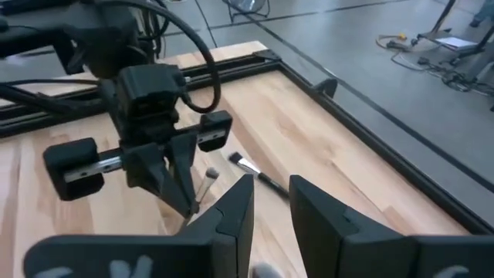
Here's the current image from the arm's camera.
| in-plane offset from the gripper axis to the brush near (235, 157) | 3.2 cm left; 12.5 cm down. |
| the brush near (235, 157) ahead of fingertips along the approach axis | 30.1 cm. |
